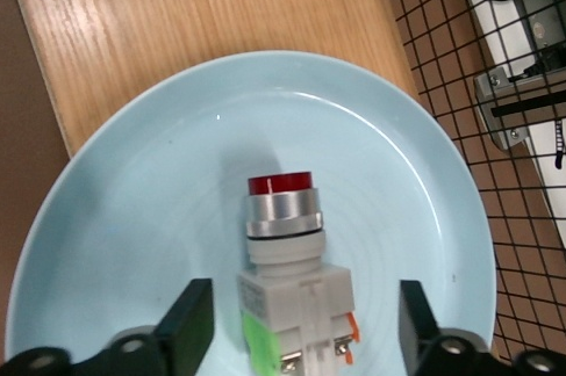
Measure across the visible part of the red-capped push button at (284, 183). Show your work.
True size ≈ 2.2 cm
Edges: (248, 187), (312, 180)
Apparent size = sqrt((312 - 248)^2 + (187 - 180)^2) = 64 px
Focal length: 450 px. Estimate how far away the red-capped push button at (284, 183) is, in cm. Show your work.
Distance = focal length * true size / apparent size = 450 * 2.2 / 64 = 15.5 cm
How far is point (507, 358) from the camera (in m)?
0.443
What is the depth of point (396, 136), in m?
0.203
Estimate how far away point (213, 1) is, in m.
0.180
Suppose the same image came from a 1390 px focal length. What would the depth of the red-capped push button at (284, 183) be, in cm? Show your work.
Distance = focal length * true size / apparent size = 1390 * 2.2 / 64 = 47.8 cm
